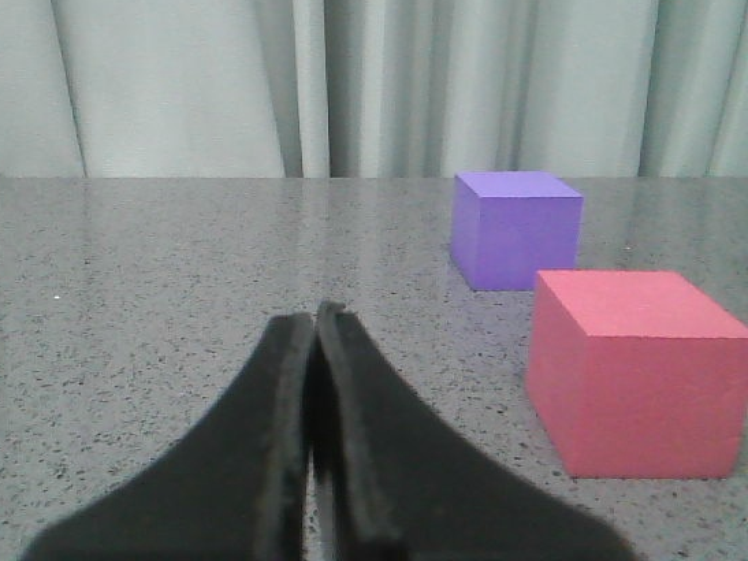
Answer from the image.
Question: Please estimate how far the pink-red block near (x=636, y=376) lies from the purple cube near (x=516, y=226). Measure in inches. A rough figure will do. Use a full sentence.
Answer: As the crow flies, the pink-red block near (x=636, y=376) to the purple cube near (x=516, y=226) is 7 inches.

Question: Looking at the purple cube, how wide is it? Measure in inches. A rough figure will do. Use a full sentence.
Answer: The physical width of the purple cube comes out to 3 inches.

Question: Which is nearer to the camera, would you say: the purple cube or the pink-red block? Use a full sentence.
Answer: In the depth comparison of the purple cube and the pink-red block, the closer one is the pink-red block.

